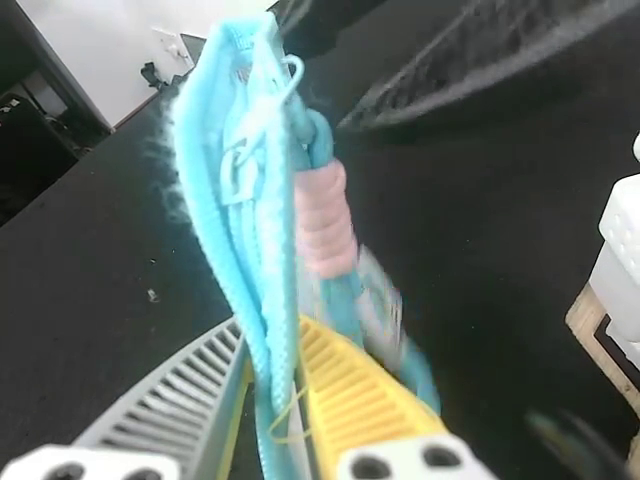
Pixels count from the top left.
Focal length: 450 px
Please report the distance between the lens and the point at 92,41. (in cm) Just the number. 156.3
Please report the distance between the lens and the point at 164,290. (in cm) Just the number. 39.3
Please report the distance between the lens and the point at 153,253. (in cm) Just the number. 42.5
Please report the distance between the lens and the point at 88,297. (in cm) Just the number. 41.8
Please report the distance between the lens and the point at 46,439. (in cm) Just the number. 34.0
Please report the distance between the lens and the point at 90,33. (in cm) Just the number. 154.9
